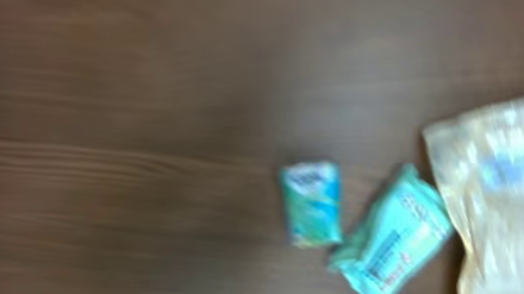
How wide does the hand have to open to take the small teal packet at pixel (391, 245) in mm? No need to be exact.
Answer: 71 millimetres.
How long is the small teal packet at pixel (391, 245) please in mm? No need to be exact.
Answer: 118 millimetres.
depth of the small teal packet at pixel (391, 245)
Give it in mm. No need to be exact.
Answer: 356 millimetres.
